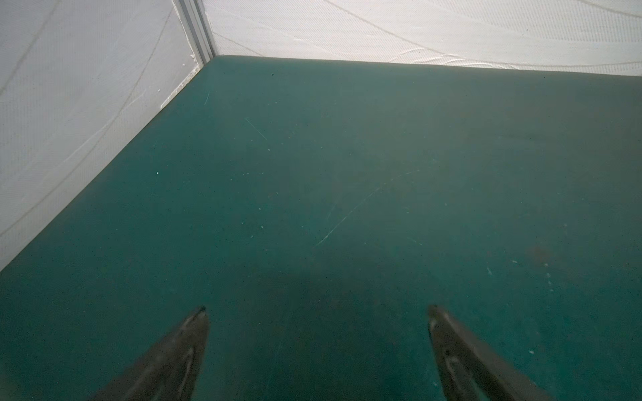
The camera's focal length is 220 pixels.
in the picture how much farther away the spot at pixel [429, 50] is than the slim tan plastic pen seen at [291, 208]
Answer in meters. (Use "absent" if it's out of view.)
absent
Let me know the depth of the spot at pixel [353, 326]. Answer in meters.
0.146 meters
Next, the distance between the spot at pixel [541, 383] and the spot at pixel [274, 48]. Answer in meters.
0.481 meters
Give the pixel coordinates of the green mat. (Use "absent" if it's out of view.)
[313, 174]
